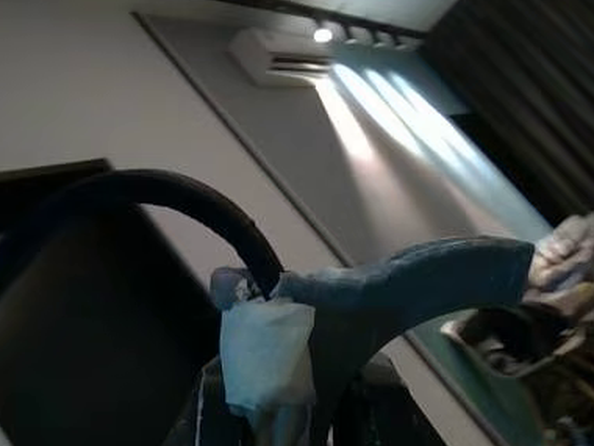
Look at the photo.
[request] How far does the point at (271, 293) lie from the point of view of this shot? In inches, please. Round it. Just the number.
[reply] 3
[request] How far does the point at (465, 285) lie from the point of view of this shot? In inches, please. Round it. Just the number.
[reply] 3
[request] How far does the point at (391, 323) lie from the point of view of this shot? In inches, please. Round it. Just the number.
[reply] 3
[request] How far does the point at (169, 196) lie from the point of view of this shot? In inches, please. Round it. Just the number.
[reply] 4
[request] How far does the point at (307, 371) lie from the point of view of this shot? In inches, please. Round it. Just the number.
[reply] 3
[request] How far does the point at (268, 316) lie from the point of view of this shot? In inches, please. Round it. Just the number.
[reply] 3
